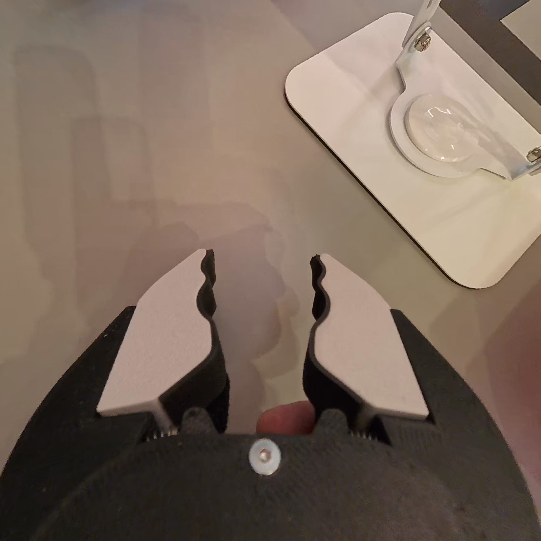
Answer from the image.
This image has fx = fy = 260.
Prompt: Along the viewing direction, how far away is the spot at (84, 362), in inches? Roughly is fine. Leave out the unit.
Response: 3

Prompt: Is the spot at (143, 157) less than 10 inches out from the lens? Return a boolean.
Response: true

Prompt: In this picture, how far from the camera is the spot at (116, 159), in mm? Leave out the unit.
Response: 179

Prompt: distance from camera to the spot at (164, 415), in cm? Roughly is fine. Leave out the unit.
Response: 6

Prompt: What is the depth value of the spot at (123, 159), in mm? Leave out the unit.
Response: 180

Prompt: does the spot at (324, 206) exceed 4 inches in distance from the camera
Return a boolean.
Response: true

